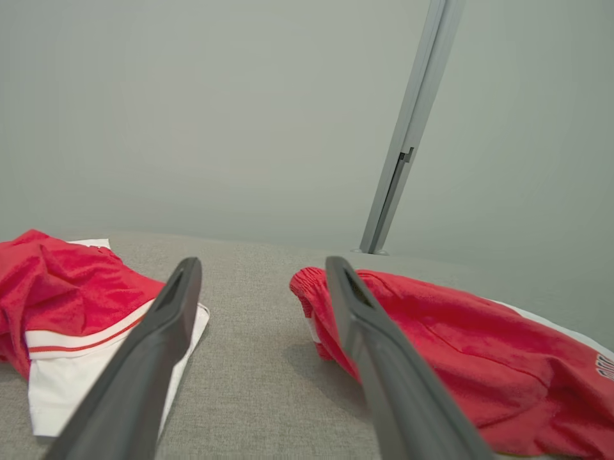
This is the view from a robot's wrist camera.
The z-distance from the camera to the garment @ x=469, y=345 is 23 centimetres.
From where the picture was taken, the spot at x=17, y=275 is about 18 centimetres away.
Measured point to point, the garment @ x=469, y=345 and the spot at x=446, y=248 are 68 centimetres apart.
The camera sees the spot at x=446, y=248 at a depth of 87 centimetres.
